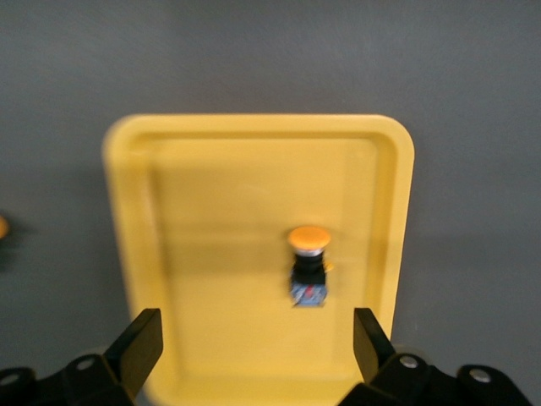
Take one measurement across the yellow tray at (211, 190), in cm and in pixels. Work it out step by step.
True size ≈ 26.5 cm
Opposite edges: (122, 260), (400, 260)
Apparent size = 400 − 122 = 278 px
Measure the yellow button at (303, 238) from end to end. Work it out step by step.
True size ≈ 3.9 cm
Opposite edges: (288, 238), (330, 238)
Apparent size = 330 − 288 = 42 px
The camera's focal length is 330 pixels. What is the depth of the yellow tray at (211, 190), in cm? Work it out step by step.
Distance from the camera = focal length × true size / apparent size = 330 × 26.5 / 278 = 31.5 cm
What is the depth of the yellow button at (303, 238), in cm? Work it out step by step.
Distance from the camera = focal length × true size / apparent size = 330 × 3.9 / 42 = 30.6 cm
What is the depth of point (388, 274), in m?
0.313
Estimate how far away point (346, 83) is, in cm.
28.7
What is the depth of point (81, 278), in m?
0.355
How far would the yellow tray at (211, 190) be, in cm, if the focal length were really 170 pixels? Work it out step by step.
Distance from the camera = focal length × true size / apparent size = 170 × 26.5 / 278 = 16.2 cm
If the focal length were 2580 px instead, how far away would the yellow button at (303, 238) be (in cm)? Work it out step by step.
Distance from the camera = focal length × true size / apparent size = 2580 × 3.9 / 42 = 239.6 cm
